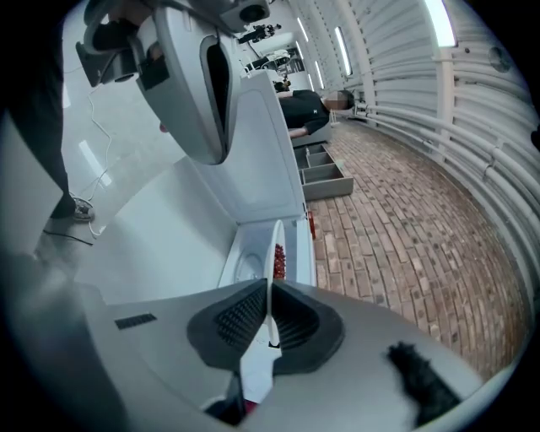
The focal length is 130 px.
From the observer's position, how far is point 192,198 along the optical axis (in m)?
0.289

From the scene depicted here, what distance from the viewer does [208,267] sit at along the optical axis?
30.2cm

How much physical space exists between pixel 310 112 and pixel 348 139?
104.7 cm

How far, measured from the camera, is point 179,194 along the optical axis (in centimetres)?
25.2

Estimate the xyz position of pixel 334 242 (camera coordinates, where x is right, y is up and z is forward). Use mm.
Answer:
(328, -135, 617)

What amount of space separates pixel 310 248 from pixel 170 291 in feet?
1.048

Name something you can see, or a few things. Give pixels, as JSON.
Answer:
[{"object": "plate", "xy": [277, 254]}, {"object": "glass turntable", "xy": [244, 269]}]

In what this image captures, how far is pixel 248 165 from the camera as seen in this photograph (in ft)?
0.927

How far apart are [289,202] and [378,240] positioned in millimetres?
552

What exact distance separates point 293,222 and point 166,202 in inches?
12.91

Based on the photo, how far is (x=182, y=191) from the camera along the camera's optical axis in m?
0.262

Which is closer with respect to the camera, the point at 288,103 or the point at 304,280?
the point at 304,280

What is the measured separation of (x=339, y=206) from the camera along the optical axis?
774 millimetres

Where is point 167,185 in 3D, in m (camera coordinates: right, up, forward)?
(-0.223, 0.067, 0.225)

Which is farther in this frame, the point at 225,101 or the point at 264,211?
the point at 264,211

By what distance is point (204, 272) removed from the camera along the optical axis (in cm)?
28.5

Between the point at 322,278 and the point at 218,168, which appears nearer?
the point at 218,168

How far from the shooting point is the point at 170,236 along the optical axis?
0.220m
